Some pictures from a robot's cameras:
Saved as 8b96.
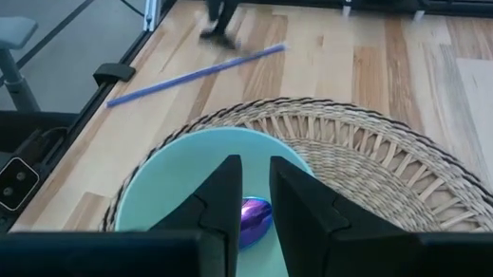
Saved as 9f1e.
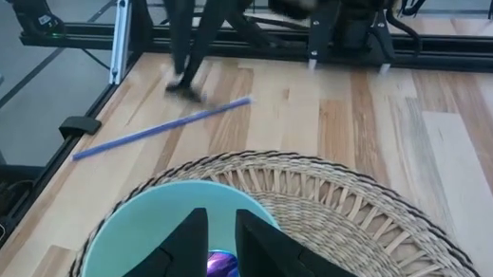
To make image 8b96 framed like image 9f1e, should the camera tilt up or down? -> Up
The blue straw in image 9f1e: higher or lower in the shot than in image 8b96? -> Lower
